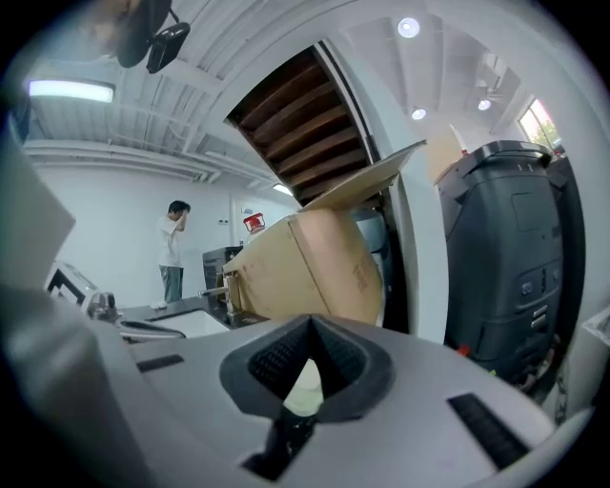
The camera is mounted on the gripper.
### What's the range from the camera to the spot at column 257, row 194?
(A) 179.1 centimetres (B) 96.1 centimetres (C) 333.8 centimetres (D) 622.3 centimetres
(C)

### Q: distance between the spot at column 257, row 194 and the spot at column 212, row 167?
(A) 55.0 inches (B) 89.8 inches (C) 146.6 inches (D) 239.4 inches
(A)

